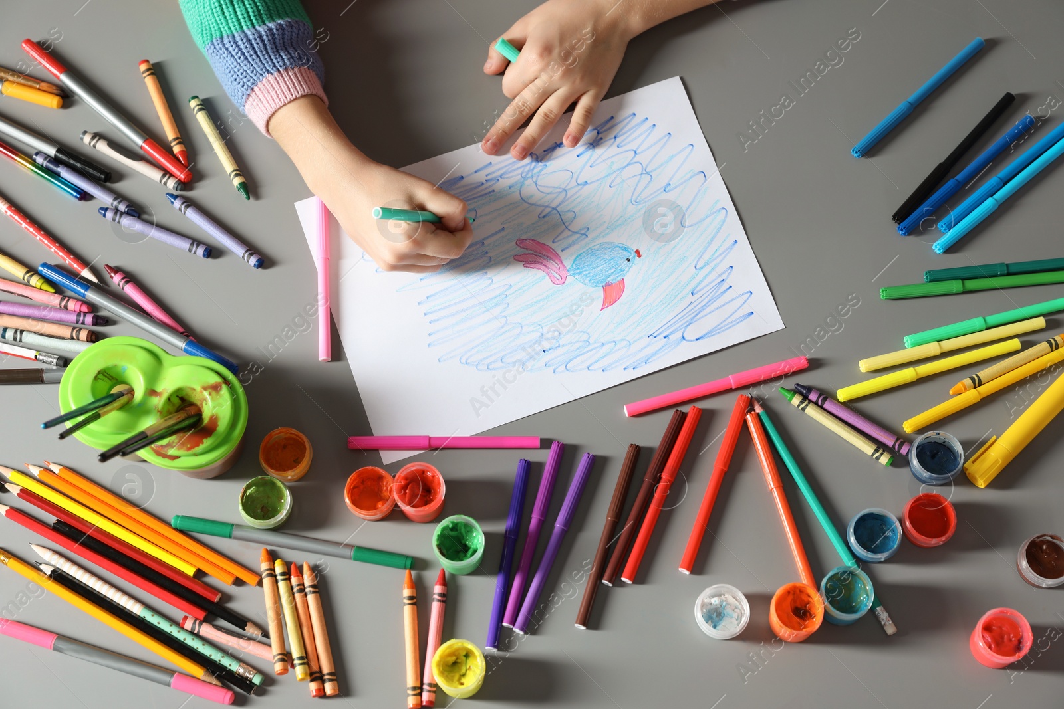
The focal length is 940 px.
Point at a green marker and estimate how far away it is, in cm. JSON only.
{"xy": [290, 542], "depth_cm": 62.1}
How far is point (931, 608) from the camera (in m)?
0.61
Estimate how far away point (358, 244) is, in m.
0.69
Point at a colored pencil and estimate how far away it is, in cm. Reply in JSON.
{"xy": [164, 528], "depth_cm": 62.6}
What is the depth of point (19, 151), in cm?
71.7
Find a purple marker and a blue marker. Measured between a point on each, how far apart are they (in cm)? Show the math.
Purple marker: pixel (508, 552), depth ~ 61.7 cm
Blue marker: pixel (132, 315), depth ~ 66.5 cm
Gap across the image ~ 31.0 cm
Depth gap = 66.5 - 61.7 = 4.8 cm
Distance = sqrt(gap across the image**2 + depth gap**2) = sqrt(31.0**2 + 4.8**2) = 31.4 cm
